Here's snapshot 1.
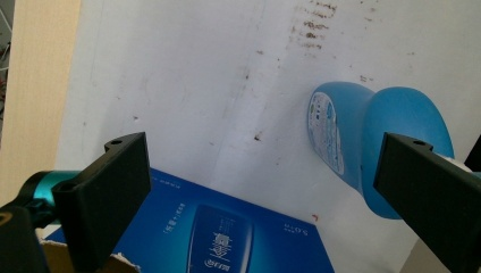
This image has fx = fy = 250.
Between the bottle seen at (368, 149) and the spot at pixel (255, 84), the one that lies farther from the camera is the spot at pixel (255, 84).
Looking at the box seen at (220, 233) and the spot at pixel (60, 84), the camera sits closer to the box seen at (220, 233).
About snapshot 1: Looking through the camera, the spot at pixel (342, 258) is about 346 mm away.
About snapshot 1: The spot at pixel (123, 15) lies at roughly 286 mm from the camera.
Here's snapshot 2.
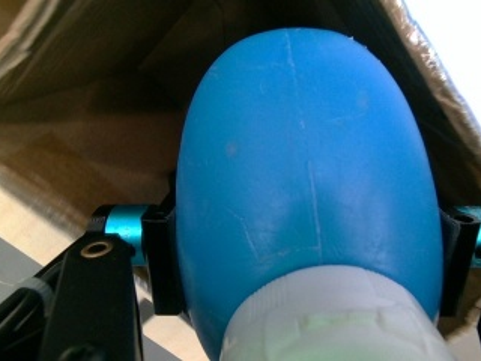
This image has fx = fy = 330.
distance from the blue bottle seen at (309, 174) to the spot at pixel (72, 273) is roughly 52 mm
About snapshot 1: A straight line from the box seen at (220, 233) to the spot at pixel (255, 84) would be 172 mm long.
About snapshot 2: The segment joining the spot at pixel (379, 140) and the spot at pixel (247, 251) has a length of 39 mm.
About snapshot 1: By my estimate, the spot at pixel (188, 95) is 305 mm from the camera.
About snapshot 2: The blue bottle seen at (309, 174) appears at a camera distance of 70 mm.
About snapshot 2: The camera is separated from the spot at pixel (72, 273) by 68 mm.
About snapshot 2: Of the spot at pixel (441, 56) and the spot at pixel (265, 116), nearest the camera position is the spot at pixel (265, 116).
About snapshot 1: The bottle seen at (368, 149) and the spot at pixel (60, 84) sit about 357 mm from each other.
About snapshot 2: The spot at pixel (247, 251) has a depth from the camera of 70 mm.
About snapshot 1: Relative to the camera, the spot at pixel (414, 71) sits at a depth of 288 mm.
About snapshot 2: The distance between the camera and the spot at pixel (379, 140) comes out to 72 mm.
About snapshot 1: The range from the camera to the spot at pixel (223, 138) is 315 mm.
